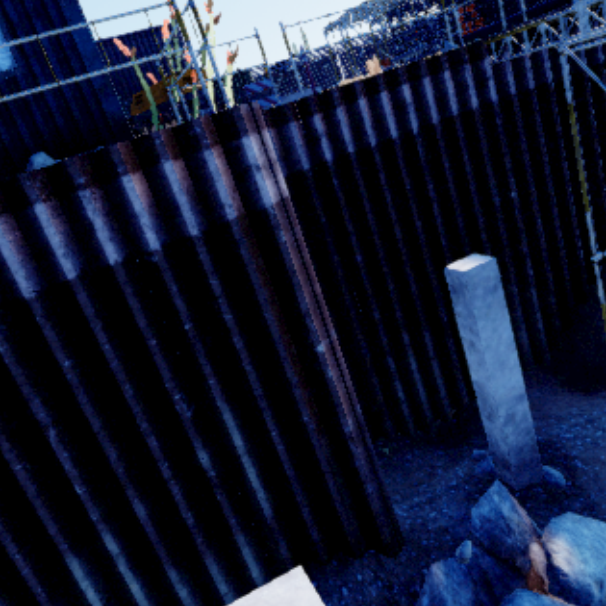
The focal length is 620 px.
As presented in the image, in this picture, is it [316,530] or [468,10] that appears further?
[468,10]

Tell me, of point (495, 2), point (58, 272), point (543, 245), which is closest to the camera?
point (58, 272)

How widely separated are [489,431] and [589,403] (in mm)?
3786

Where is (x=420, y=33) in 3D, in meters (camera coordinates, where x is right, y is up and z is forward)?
(3.82, 8.48, 20.13)

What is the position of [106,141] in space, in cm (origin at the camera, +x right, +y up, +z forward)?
(-287, 235, 957)

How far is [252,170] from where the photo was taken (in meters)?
7.82

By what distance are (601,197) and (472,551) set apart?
10264 mm

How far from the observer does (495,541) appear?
8055 millimetres

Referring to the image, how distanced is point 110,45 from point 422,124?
63.2ft

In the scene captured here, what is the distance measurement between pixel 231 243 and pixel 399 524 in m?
5.88

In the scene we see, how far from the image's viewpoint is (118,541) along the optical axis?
315 inches

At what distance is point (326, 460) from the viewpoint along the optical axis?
8.76 metres

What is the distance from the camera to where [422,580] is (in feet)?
30.1

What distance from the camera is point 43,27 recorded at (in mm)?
9132

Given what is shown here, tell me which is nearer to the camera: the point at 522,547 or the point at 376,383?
the point at 522,547

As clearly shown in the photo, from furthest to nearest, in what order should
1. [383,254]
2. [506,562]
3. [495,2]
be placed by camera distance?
[495,2], [383,254], [506,562]

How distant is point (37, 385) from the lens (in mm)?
7439

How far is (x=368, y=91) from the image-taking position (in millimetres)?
12497

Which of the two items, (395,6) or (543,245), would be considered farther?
(395,6)

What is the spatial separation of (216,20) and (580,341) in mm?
10949

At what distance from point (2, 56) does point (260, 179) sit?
4177 mm

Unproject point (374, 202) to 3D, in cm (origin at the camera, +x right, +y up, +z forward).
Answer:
(152, 202, 1290)

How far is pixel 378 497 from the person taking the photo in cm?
923
